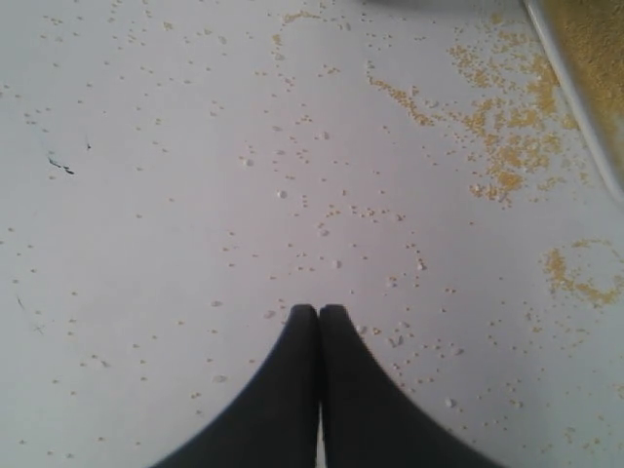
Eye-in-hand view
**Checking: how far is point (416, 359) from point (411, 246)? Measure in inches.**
~2.4 inches

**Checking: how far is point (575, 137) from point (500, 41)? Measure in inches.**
~3.1 inches

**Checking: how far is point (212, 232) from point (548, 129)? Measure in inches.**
~8.6 inches

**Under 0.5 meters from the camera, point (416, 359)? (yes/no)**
yes

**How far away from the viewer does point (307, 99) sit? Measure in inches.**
About 11.0 inches.

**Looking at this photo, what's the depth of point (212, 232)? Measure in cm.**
Estimated at 25.6 centimeters.

